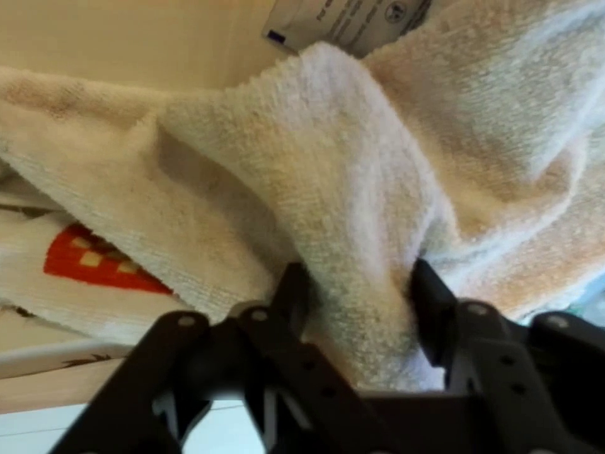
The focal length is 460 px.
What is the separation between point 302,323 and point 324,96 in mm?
74

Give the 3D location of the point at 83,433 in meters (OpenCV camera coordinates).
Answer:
(-0.040, 0.037, 0.081)

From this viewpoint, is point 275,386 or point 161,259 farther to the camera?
point 161,259

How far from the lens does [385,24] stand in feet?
0.643

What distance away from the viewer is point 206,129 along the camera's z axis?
0.481ft

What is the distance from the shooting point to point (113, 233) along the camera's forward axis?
160 mm

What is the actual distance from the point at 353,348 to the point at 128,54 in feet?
0.487

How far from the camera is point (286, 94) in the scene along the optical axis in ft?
0.475

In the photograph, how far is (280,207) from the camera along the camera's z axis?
0.476ft

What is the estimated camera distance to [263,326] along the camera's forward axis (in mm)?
119

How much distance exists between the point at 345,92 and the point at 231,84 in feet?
0.242

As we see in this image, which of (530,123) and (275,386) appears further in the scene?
(530,123)

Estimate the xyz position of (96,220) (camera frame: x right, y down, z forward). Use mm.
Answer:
(-73, -2, 159)

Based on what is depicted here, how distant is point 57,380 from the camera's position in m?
0.169

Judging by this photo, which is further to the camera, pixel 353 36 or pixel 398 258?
pixel 353 36

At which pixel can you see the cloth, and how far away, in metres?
(358, 190), 0.148 metres

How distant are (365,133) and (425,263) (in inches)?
1.95

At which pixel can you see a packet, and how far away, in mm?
(345, 24), 194 mm

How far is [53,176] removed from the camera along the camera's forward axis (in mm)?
157
